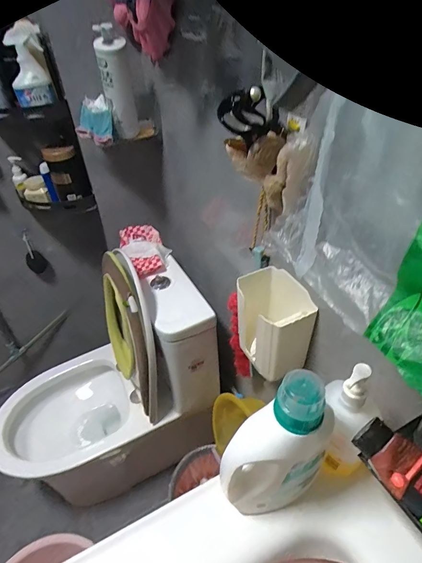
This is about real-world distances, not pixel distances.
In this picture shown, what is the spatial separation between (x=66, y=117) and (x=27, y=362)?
1.011 meters

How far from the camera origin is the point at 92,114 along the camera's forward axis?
0.907 meters

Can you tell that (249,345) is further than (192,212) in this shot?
No

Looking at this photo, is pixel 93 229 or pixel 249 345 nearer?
pixel 249 345

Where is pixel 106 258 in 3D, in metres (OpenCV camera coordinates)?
(-0.281, -0.061, 0.920)

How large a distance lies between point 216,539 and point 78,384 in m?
0.842

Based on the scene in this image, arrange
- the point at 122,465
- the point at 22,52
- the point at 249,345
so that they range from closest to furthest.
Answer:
the point at 249,345, the point at 22,52, the point at 122,465

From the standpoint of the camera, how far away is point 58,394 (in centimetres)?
114.1

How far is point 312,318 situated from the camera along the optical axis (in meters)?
0.556

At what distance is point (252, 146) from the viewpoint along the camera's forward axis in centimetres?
42.8

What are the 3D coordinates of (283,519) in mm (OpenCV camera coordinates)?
(100, 327, 471)

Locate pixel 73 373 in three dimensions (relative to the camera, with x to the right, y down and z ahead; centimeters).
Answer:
(-46.6, 31.2, 116.0)

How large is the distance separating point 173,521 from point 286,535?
6.08 inches

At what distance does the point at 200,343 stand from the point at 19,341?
90.9 cm

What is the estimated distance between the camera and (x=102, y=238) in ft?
4.216

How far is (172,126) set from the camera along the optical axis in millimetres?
960

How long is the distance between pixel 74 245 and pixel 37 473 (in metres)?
0.774

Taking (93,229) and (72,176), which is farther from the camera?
(93,229)

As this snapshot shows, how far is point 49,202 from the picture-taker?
45.18 inches

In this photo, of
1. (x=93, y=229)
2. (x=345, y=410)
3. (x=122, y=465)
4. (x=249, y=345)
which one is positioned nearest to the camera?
(x=345, y=410)

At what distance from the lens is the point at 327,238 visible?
22.9 cm

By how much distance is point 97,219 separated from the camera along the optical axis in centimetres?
117.1

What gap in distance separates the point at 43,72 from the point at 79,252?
61.6cm
